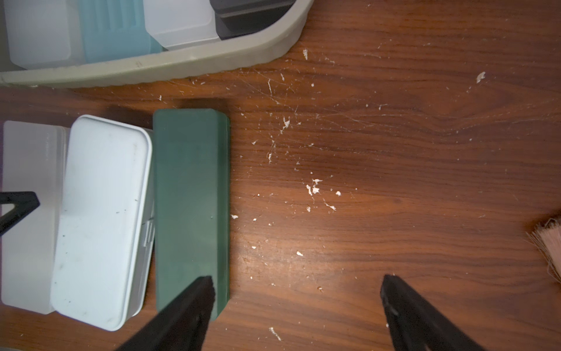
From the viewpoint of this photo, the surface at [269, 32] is 0.143 m away.
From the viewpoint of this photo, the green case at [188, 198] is 0.196 m away.
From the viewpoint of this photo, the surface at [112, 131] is 0.199 m away.
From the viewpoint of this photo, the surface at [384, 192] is 0.200 m away.
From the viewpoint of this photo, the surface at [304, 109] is 0.206 m away.
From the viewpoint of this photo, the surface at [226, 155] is 0.198 m away.
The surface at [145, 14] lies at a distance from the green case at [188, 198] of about 0.176 m.
